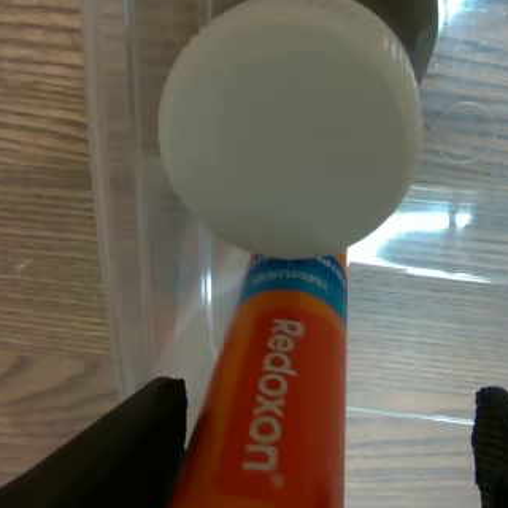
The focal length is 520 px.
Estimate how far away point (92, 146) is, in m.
0.180
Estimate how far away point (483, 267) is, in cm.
19.4
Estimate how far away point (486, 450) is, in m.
0.088
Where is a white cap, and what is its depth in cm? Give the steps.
Position in the image: (291, 105)
Edge pixels: (159, 123), (419, 123)
Apparent size = 419 − 159 = 260 px
Actual size ≈ 2.8 cm
Distance = focal length × actual size / apparent size = 520 × 2.8 / 260 = 5.6 cm
